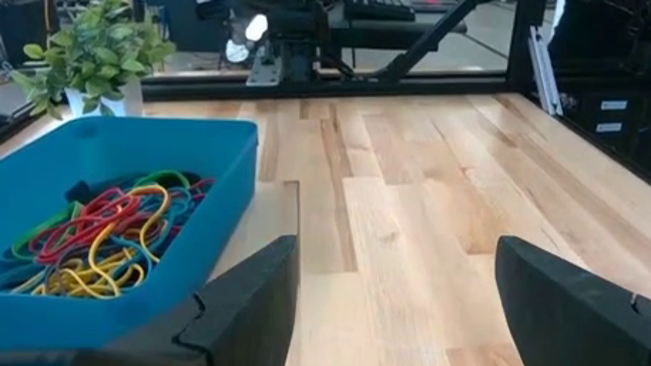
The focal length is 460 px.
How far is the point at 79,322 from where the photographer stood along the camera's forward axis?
0.822ft

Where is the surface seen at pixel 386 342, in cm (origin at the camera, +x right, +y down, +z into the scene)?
(4.3, 11.2, 32.2)

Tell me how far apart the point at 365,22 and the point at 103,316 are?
0.60 m

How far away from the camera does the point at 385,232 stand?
42.8 cm

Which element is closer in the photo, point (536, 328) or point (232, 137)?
point (536, 328)

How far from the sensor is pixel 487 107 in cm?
65.9

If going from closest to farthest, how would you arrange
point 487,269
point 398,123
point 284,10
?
point 487,269, point 398,123, point 284,10

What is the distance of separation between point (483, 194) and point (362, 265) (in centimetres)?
17.1

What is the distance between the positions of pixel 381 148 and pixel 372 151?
12 mm

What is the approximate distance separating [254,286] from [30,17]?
4.09m

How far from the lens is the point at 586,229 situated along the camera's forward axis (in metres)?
0.42

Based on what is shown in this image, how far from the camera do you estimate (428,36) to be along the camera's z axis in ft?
2.33

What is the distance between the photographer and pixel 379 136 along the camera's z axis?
0.59 m

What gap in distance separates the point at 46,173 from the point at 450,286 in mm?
371

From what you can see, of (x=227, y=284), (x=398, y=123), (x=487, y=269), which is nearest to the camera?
(x=227, y=284)

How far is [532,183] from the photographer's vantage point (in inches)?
19.32

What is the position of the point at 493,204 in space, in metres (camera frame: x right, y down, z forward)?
(0.172, 0.022, 0.461)

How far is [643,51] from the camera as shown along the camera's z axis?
73.5cm

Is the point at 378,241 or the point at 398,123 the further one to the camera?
the point at 398,123

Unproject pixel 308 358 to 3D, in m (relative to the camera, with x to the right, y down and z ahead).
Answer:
(-0.011, 0.118, 0.313)

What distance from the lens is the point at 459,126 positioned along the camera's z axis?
61.1cm

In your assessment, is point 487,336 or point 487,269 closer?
point 487,336
